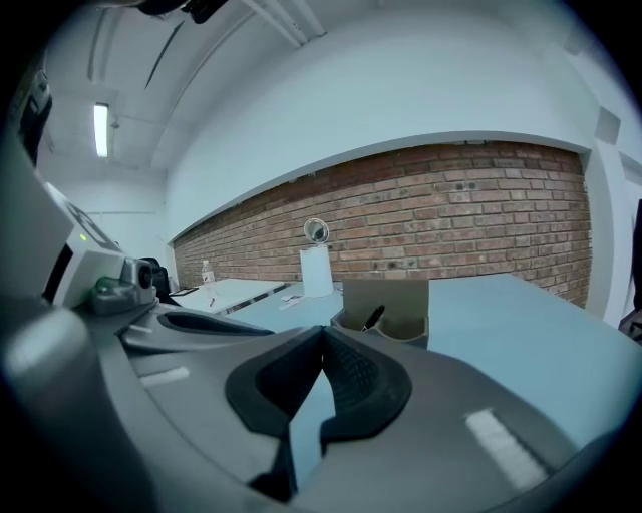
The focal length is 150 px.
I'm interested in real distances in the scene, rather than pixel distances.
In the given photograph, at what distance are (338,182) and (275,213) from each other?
1.582ft

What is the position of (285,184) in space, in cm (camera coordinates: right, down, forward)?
(-24.4, -46.5, 94.3)

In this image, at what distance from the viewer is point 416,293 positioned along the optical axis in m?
0.212

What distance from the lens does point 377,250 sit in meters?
0.734

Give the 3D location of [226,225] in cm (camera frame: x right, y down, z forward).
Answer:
(-91.8, -27.4, 130.0)

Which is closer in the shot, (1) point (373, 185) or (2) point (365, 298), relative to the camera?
(2) point (365, 298)

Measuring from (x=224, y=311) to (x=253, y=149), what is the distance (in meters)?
1.035

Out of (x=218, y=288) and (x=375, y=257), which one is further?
(x=218, y=288)

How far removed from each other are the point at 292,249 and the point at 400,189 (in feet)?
2.336

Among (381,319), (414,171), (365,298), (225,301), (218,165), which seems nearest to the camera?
(381,319)

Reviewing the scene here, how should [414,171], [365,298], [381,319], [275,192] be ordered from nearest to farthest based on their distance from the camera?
[381,319] < [365,298] < [414,171] < [275,192]

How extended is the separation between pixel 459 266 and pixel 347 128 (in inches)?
32.90

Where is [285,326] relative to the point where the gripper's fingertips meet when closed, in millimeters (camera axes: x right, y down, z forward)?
(-101, 160, 311)

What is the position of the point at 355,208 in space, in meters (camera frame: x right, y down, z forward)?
(0.176, -0.238, 0.762)

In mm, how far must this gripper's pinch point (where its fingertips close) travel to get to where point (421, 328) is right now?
202

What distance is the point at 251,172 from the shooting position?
905 millimetres

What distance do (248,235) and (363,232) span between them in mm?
906

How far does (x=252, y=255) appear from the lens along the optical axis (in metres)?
1.156

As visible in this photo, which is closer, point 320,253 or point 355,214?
point 320,253

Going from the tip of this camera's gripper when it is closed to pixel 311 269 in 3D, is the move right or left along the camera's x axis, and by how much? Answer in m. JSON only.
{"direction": "left", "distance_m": 0.037}

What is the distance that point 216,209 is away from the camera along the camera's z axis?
117.0cm

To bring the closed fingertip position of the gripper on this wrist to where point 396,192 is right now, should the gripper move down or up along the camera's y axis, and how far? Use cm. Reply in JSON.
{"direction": "up", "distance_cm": 35.2}

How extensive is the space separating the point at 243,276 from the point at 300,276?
0.624 metres

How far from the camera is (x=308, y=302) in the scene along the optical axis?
0.590 meters

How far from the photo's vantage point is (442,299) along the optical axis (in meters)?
0.418

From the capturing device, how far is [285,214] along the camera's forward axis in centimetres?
96.6

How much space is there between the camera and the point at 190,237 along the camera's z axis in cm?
182.5
